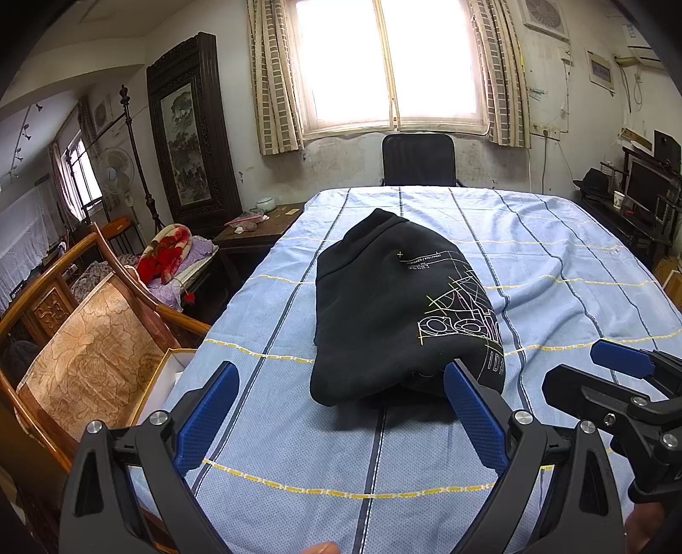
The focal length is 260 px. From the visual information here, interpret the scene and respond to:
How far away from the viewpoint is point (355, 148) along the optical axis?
1.39m

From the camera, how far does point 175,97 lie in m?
1.14

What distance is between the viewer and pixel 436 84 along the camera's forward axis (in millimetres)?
1063

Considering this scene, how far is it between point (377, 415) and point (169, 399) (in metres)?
0.26

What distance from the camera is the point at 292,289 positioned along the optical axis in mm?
423

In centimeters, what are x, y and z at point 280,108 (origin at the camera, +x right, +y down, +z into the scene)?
(-33.7, -98.7, 115.7)

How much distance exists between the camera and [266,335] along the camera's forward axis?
0.35 meters

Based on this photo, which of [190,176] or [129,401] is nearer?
[129,401]

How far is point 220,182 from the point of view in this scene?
4.871ft

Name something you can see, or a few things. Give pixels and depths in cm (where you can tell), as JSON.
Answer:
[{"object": "dark side table", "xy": [259, 233], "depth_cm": 134.7}, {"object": "black office chair", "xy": [418, 160], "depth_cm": 131.5}, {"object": "wooden armchair", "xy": [85, 350]}, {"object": "black sweatshirt", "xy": [384, 311], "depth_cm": 26.3}]

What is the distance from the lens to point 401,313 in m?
0.25

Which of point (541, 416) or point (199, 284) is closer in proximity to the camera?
point (541, 416)

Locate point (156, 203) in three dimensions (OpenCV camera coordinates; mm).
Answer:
(-1521, -717, 1677)

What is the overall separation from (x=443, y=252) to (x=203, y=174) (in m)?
1.72

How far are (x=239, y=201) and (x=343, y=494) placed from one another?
1.79 meters

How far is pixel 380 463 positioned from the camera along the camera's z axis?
0.20 metres

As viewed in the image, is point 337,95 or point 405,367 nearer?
point 405,367

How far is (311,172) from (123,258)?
1828 millimetres
